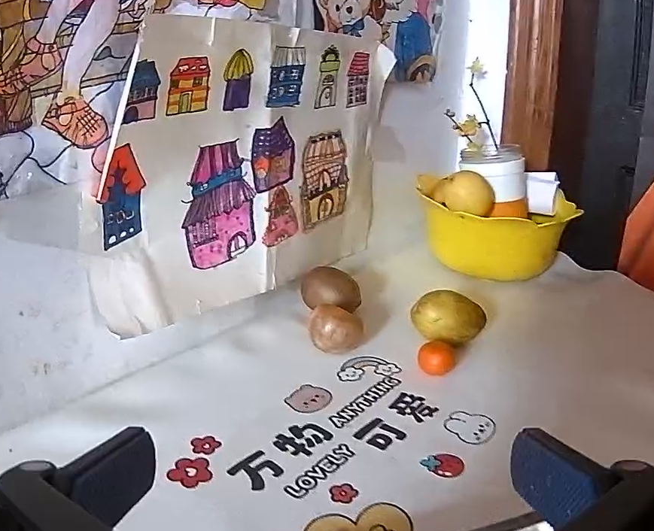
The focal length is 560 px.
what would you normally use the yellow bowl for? it's normally used for holding things like fruit or other food.
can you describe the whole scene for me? a table with a white printed cover sits against a wall, with some round produce on it and a yellow bowl towards the back. colourful drawings of little houses hang on the wall, and two dark gripper fingers show at the bottom corners.
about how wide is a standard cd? a standard cd is about 12 centimetres across.
What is the Euclidean distance between the yellow fruit located at x=467, y=192 and the point located at x=591, y=378? About 25.1 centimeters.
i need the depth for the yellow fruit located at x=467, y=192 About 61.8 centimeters.
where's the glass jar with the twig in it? the jar is in the yellow bowl at the back of the table.
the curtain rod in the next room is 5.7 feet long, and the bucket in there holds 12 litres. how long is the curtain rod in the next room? the curtain rod is 5.7 feet long.
